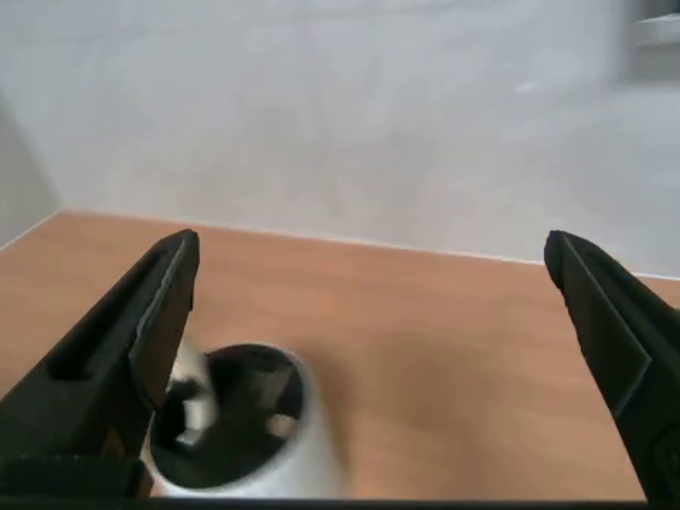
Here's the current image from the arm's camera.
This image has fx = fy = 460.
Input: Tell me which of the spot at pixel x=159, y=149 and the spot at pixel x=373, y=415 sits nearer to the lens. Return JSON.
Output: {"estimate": "spot at pixel x=373, y=415"}
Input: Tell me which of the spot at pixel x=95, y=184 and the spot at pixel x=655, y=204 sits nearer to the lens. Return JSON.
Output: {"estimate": "spot at pixel x=655, y=204"}
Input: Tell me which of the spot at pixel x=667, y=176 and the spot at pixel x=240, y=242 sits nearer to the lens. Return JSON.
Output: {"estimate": "spot at pixel x=667, y=176"}
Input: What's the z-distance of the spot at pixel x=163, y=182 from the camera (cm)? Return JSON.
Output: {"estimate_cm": 100.8}
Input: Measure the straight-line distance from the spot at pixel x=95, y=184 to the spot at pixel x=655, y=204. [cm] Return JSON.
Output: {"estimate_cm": 114.2}
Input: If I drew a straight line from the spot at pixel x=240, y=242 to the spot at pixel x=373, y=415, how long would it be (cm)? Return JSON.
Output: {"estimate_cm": 51.2}
